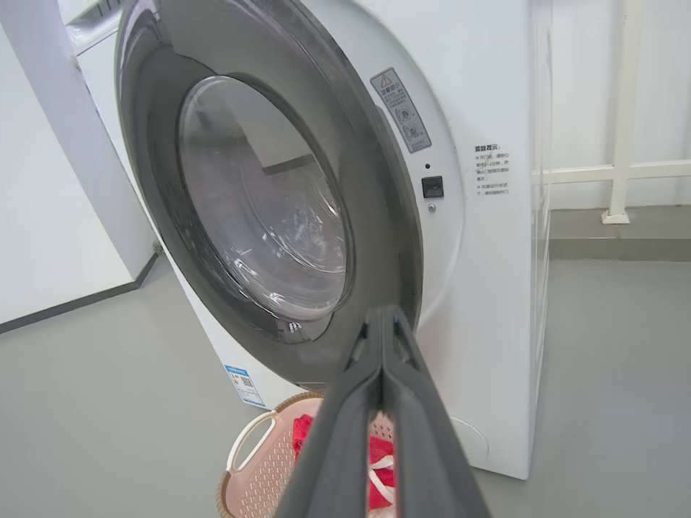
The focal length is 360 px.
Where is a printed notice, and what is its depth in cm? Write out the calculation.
Location: (493, 159)
Edge pixels: (490, 144), (490, 196)
Span in the image = 196 - 144 = 52 px
Real span ≈ 4.8 cm
Depth = focal length · real span / span in the image = 360 · 4.8 / 52 = 33.2 cm
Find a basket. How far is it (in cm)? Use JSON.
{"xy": [253, 484], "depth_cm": 51.0}
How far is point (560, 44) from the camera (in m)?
0.956
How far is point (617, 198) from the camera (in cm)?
103.1
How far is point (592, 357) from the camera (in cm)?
72.4
